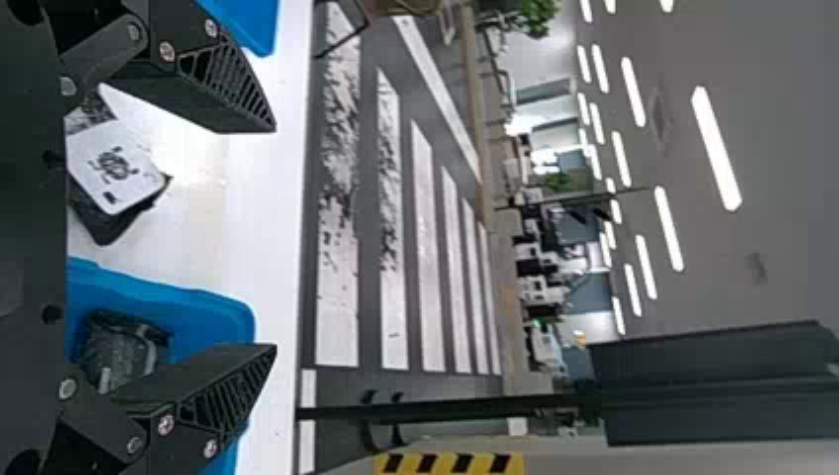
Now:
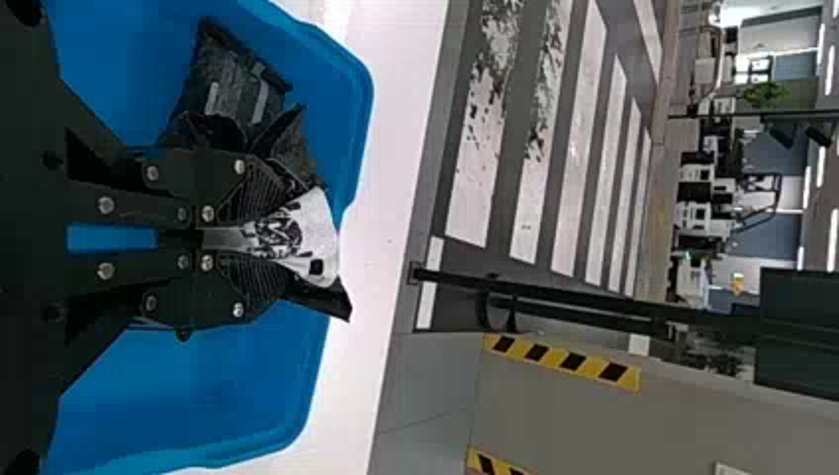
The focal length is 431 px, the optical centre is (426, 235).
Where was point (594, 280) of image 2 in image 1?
[464, 368]
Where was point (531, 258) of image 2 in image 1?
[403, 364]
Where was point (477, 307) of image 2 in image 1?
[360, 432]
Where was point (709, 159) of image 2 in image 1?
[532, 238]
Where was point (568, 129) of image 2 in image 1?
[415, 236]
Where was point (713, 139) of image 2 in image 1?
[532, 222]
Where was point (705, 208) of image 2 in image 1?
[540, 280]
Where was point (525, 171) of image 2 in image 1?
[383, 282]
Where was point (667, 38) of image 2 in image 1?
[480, 148]
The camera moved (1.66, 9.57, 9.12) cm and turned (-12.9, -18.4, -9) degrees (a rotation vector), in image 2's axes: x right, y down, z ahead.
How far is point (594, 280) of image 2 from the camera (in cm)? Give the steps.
In image 1: (464, 368)
Lens distortion: small
Corrected for the turn = (464, 368) rotated by (12.9, 18.4, 9) degrees = (592, 288)
Shift in y = 288 - 280 = 8 px, too small to triangulate
Depth by eye ~ 423.7 cm
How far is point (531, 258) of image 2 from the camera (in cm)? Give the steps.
In image 1: (403, 364)
Lens distortion: small
Corrected for the turn = (403, 364) rotated by (12.9, 18.4, 9) degrees = (530, 271)
Shift in y = 271 - 258 = 13 px
Pixels from centre = 271 - 235 = 36 px
Depth = (focal length * move down - pixels from centre * move ahead) / shift = (431 * 9.57 - 36 * 9.12) / 13 = (4124.67 - 328.32) / 13 = 3796.35 / 13 = 292.0 cm
